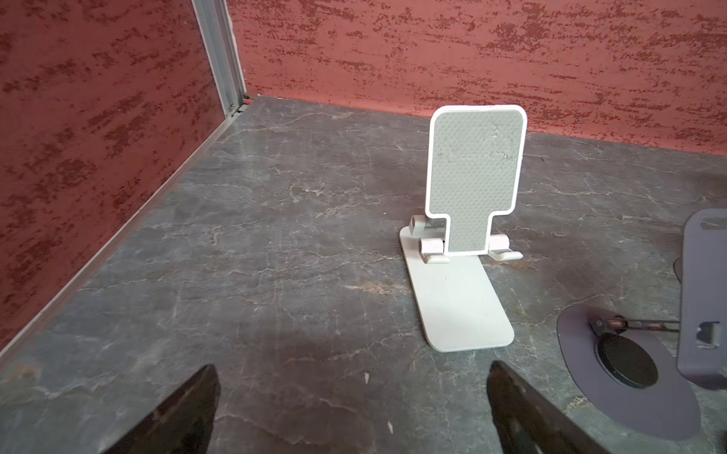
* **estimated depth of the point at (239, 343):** 7.5 in.
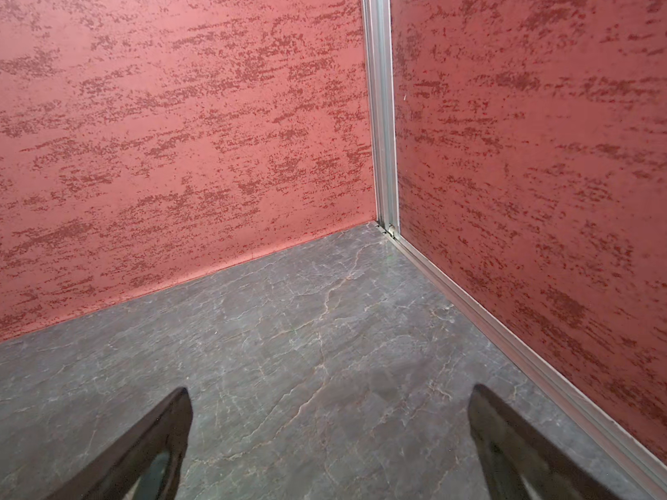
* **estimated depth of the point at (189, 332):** 15.0 in.
